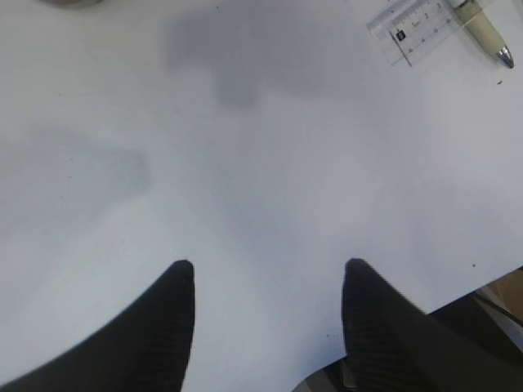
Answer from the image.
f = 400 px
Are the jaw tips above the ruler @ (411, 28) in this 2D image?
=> No.
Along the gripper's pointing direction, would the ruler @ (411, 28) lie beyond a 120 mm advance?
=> yes
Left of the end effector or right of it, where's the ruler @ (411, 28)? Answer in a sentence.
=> To reach the ruler @ (411, 28), the hand has to go right.
